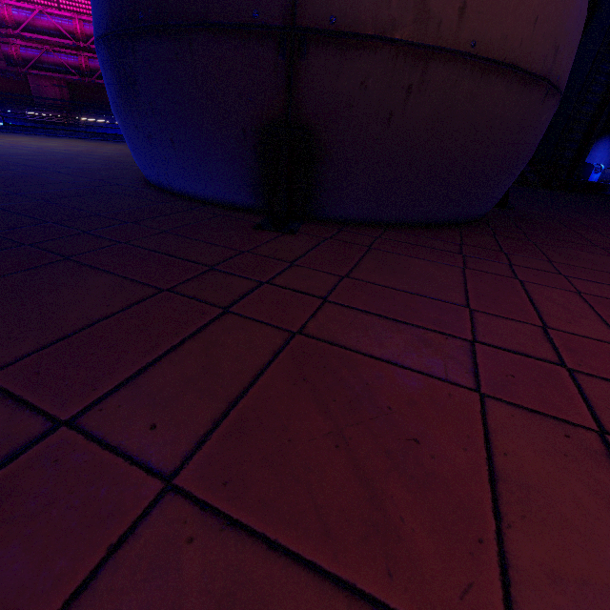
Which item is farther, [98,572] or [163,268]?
[163,268]

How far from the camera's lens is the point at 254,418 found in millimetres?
1096

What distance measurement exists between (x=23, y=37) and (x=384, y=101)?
139 feet

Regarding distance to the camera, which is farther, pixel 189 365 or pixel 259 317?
pixel 259 317

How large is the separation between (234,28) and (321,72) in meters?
0.88

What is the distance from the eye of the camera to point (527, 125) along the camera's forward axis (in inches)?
146

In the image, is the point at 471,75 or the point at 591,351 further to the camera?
the point at 471,75

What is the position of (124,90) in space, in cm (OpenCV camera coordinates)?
(-224, -266, 378)

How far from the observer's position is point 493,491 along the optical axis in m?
0.95

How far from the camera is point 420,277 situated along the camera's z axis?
8.09 feet

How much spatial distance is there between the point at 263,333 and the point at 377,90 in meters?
2.73

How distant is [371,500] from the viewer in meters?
0.88

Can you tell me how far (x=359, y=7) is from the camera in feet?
8.57

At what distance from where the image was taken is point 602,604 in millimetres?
726

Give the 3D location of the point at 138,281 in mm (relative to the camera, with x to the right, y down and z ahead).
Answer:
(-1052, -148, 1930)

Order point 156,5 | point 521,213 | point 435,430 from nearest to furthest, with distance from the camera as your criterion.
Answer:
point 435,430, point 156,5, point 521,213

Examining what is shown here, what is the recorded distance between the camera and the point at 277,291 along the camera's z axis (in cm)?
200

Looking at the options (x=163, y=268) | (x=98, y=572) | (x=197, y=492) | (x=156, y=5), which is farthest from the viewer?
(x=156, y=5)

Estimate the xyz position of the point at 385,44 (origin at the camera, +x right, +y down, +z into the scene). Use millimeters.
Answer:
(718, -2325, 2721)

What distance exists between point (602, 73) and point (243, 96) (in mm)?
17809

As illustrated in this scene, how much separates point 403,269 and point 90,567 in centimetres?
249

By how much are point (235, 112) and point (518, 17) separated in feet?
9.40

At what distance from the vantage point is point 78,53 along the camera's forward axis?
27.6 meters
